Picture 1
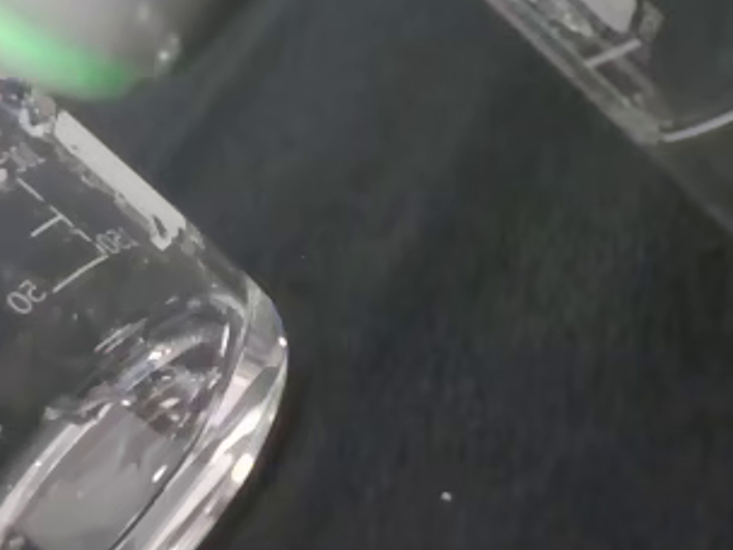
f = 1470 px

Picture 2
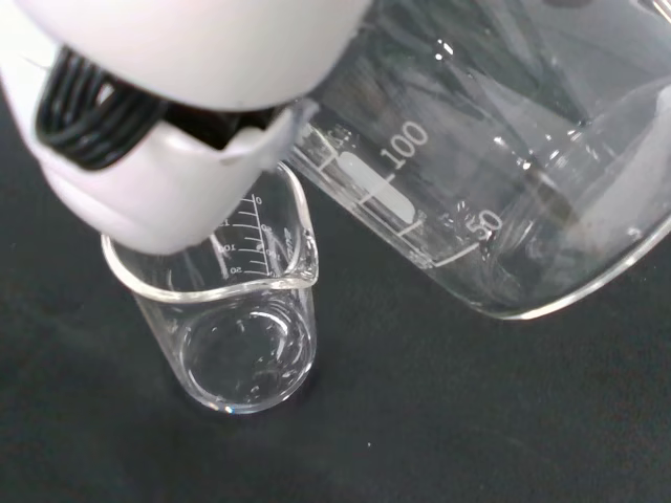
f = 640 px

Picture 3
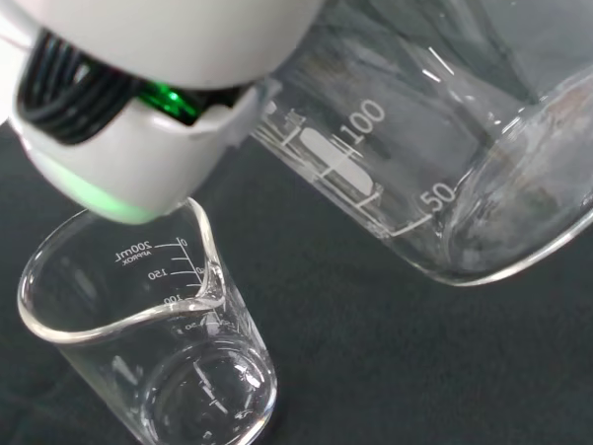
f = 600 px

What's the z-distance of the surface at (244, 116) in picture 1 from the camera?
0.29 m.
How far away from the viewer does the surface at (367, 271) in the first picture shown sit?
Close to 0.20 m.
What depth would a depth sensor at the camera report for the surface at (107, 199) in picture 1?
0.19 m.
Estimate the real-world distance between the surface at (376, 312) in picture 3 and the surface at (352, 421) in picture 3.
It's about 0.05 m.
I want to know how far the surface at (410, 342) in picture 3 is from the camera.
0.27 m from the camera.
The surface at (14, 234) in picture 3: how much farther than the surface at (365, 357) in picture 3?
0.13 m more distance.
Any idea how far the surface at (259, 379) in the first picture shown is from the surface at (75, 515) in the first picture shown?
Around 0.03 m.
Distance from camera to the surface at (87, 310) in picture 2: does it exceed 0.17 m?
Yes.
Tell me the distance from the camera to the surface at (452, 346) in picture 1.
That's 0.17 m.
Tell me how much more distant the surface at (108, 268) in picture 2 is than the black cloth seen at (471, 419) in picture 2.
About 0.05 m.
